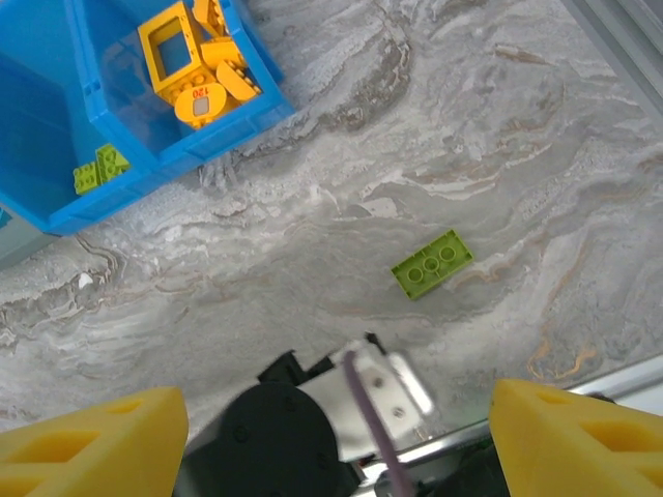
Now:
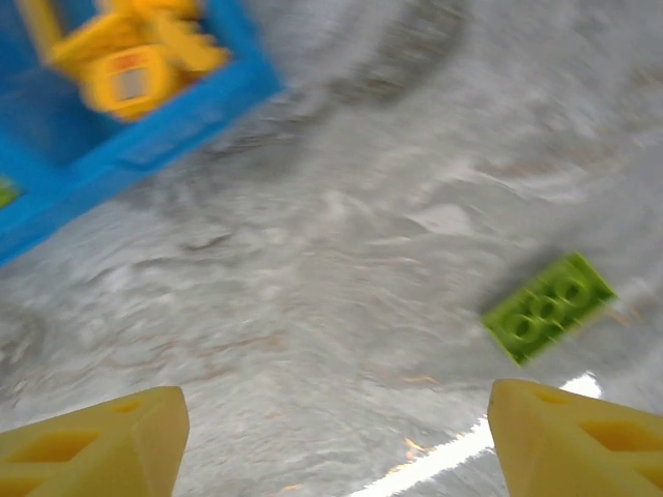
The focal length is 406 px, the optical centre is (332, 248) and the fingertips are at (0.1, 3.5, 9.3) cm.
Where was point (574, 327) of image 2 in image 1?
[446, 276]
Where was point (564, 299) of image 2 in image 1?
[443, 259]
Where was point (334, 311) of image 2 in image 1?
[305, 262]
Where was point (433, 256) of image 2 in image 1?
[371, 230]
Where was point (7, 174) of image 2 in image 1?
[124, 154]
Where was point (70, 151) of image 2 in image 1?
[160, 145]
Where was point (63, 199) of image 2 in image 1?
[152, 172]
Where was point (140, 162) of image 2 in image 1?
[200, 153]
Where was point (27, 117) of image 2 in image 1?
[139, 121]
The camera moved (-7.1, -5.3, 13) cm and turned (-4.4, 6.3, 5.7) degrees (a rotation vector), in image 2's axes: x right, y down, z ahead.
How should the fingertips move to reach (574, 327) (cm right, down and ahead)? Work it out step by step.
Match in image 1: (446, 276)
Lens distortion: small
With the camera's turn undone = (446, 276) rotated by (4.4, -6.3, -5.7) degrees = (400, 236)
Parallax in x = 400 - 574 = -174 px
Pixels from centre = 400 - 332 = 68 px
Depth = (focal length · move right - pixels from centre · move ahead) / parallax = (406 · (-7.1) - 68 · 13) / (-174) = (-2882.6 - 884) / (-174) = -3766.6 / (-174) = 21.6 cm
Right of the camera = (x - centre x) · depth / focal length = (574 - 332) · 21.6 / 406 = 12.9 cm
Down from the camera = (y - centre y) · depth / focal length = (327 - 248) · 21.6 / 406 = 4.2 cm
From the fingertips = (right, down, depth) - fingertips = (12.9, 4.2, 21.6) - (0.1, 3.5, 9.3) = (12.8, 0.7, 12.3) cm
Would the fingertips close on that exact spot? no
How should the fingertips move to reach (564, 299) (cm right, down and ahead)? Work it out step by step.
Match in image 1: (443, 259)
Lens distortion: small
With the camera's turn undone = (443, 259) rotated by (4.4, -6.3, -5.7) degrees = (395, 219)
Parallax in x = 395 - 564 = -169 px
Pixels from centre = 395 - 332 = 63 px
Depth = (focal length · move right - pixels from centre · move ahead) / parallax = (406 · (-7.1) - 63 · 13) / (-169) = (-2882.6 - 819) / (-169) = -3701.6 / (-169) = 21.9 cm
Right of the camera = (x - centre x) · depth / focal length = (564 - 332) · 21.9 / 406 = 12.5 cm
Down from the camera = (y - centre y) · depth / focal length = (299 - 248) · 21.9 / 406 = 2.8 cm
From the fingertips = (right, down, depth) - fingertips = (12.5, 2.8, 21.9) - (0.1, 3.5, 9.3) = (12.4, -0.7, 12.6) cm
Would the fingertips close on that exact spot? no
